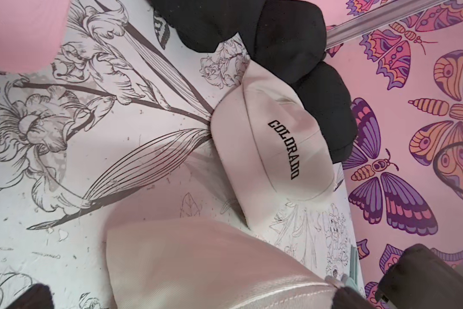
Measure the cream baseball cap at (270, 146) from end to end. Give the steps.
Real size ≈ 18.4 cm
Edges: (242, 78), (293, 200)
Apparent size = √((293 − 242)² + (200 − 78)²) = 132 px
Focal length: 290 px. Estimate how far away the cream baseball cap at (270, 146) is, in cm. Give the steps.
Depth = focal length × real size ÷ apparent size = 290 × 18.4 ÷ 132 = 40.4 cm
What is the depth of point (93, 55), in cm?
25.2
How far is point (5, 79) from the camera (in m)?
0.197
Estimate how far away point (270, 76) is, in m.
0.427
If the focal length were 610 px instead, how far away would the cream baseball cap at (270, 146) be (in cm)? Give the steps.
Depth = focal length × real size ÷ apparent size = 610 × 18.4 ÷ 132 = 85.0 cm
